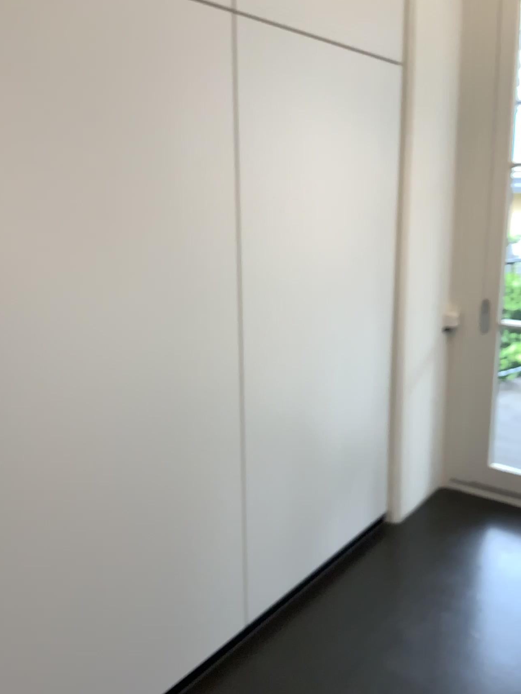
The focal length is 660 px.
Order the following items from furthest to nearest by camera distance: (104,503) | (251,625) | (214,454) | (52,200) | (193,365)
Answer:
(251,625), (214,454), (193,365), (104,503), (52,200)

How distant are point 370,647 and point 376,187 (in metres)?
1.82

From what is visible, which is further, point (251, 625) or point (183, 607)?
point (251, 625)

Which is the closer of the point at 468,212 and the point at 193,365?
the point at 193,365

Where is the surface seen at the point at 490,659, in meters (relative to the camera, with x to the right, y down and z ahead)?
(0.81, 1.10, 2.31)

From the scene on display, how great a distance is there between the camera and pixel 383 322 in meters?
3.03

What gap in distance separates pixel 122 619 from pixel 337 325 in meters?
1.37

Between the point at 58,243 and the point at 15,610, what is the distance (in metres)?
0.90

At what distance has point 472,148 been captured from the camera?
128 inches

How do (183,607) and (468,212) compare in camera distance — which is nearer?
(183,607)

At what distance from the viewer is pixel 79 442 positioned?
1.73 m

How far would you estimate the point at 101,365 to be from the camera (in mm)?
1751

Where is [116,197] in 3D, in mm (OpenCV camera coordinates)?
(-373, -389, 1718)

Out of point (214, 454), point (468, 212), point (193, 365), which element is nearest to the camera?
point (193, 365)

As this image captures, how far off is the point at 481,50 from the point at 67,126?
2.36m

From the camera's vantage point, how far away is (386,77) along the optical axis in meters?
2.76

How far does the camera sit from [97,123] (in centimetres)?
164

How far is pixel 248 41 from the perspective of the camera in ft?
6.71

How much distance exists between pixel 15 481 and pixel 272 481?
3.65 feet

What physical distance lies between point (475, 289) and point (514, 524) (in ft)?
3.94

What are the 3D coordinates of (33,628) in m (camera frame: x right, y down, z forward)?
(-0.57, 0.71, 1.68)

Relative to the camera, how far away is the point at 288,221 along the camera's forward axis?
234 centimetres

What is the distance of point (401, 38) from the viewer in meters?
2.80
